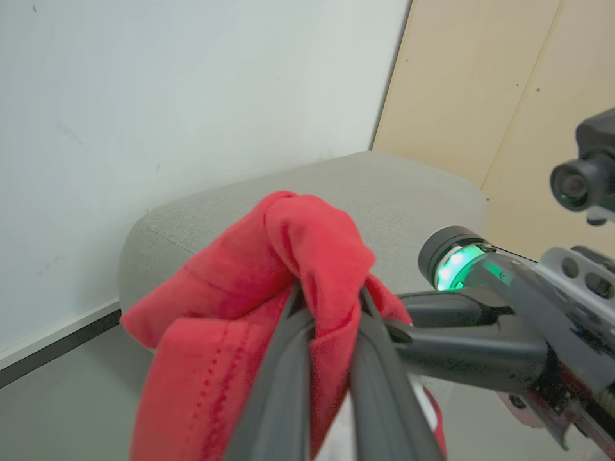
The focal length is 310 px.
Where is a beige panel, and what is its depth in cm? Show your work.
Pixel: (518, 96)
Endpoints: (399, 49), (521, 94)
Apparent size = √((521 − 399)² + (94 − 49)²) = 130 px
True size ≈ 55.5 cm
Depth = focal length × true size ÷ apparent size = 310 × 55.5 ÷ 130 = 132.3 cm
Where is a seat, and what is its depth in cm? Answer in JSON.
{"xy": [396, 192], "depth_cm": 75.5}
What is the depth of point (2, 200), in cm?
45.3
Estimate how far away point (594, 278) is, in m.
0.12
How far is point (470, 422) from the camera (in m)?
0.68
